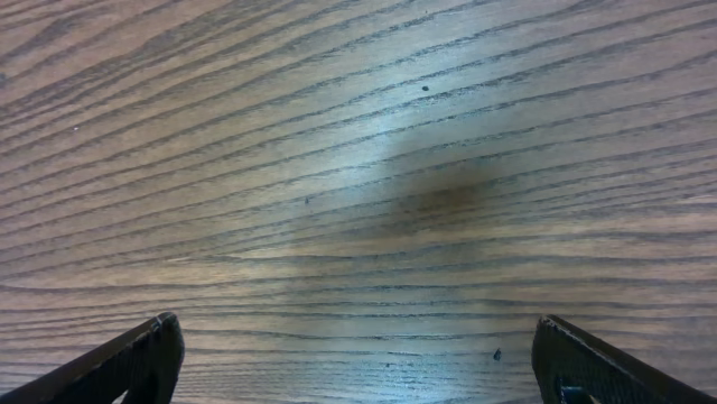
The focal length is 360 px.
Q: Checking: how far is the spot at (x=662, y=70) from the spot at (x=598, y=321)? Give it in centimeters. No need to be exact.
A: 9 centimeters
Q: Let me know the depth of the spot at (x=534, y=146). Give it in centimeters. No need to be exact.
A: 14 centimeters
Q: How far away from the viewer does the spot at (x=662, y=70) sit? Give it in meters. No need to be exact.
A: 0.12 meters
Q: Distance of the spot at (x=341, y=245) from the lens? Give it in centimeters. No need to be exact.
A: 15 centimeters
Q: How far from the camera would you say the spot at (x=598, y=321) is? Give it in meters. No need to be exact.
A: 0.14 meters
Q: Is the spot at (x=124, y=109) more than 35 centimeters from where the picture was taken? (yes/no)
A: No
